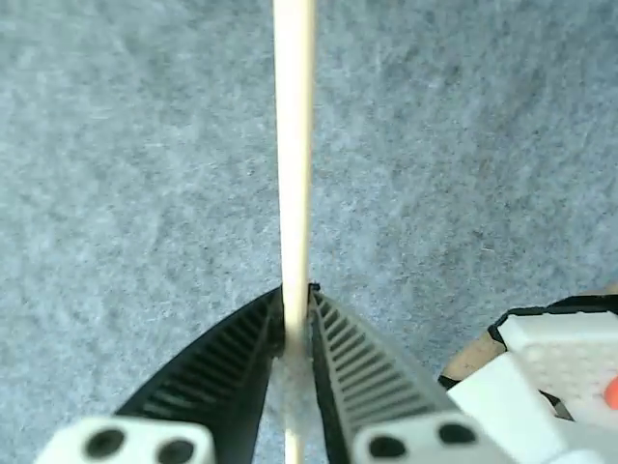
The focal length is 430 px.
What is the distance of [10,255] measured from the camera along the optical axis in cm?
18.5

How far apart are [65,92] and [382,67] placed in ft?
0.35

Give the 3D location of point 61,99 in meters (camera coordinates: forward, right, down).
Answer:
(0.150, -0.085, -0.046)

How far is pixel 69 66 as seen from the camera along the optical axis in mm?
144

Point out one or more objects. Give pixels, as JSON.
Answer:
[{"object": "single wooden chopstick", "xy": [292, 145]}]

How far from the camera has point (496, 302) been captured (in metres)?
0.19

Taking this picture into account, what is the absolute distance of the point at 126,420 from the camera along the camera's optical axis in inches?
3.06

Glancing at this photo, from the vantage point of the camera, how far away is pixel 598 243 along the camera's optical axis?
17.6 cm

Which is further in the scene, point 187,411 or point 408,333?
point 408,333

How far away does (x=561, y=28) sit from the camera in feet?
0.45

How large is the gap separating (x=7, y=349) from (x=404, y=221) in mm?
200

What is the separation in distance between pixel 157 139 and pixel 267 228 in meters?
0.05

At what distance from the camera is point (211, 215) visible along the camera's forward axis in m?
0.17

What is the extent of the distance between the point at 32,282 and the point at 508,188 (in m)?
0.20

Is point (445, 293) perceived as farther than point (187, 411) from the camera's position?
Yes

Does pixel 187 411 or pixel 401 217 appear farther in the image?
pixel 401 217

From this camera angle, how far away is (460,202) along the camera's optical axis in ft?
0.55

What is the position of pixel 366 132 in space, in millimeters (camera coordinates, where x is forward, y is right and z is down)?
(153, 20, -35)
